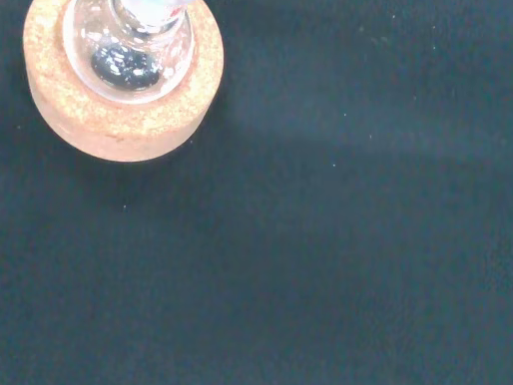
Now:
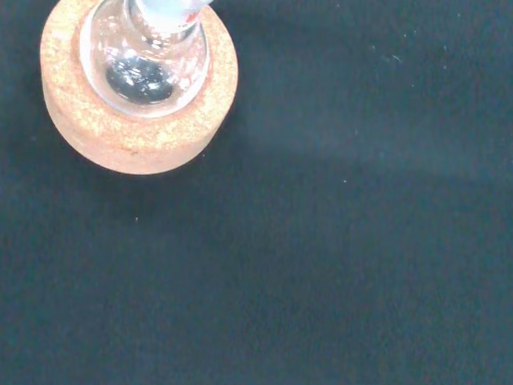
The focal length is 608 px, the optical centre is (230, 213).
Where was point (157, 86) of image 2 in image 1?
[142, 72]
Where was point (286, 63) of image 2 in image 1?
[274, 47]
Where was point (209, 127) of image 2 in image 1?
[194, 112]
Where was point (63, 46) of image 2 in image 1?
[46, 33]
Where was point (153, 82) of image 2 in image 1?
[137, 68]
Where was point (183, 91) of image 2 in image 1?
[167, 79]
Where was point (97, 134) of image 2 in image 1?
[81, 121]
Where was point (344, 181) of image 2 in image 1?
[334, 164]
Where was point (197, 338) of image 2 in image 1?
[187, 325]
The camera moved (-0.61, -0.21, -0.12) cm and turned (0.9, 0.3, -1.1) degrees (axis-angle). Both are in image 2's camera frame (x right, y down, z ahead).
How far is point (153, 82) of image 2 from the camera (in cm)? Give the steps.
Same point in image 1: (137, 68)
Lens distortion: small
With the camera's turn undone = (137, 68) rotated by (-0.9, -0.3, 1.1) degrees = (137, 76)
Disparity in x = 137 - 153 = -16 px
Pixels from centre = 137 - 230 = -93 px
Depth = (focal length * move right - pixels from centre * move ahead) / disparity = (608 * (-0.61) - (-93) * (-0.12)) / (-16) = (-370.88 - 11.16) / (-16) = -382.04 / (-16) = 23.9 cm
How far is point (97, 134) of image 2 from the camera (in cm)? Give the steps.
Same point in image 1: (81, 121)
Lens distortion: small
With the camera's turn undone = (81, 121) rotated by (-0.9, -0.3, 1.1) degrees = (80, 128)
Disparity in x = 80 - 97 = -17 px
Pixels from centre = 80 - 230 = -150 px
Depth = (focal length * move right - pixels from centre * move ahead) / disparity = (608 * (-0.61) - (-150) * (-0.12)) / (-17) = (-370.88 - 18) / (-17) = -388.88 / (-17) = 22.9 cm
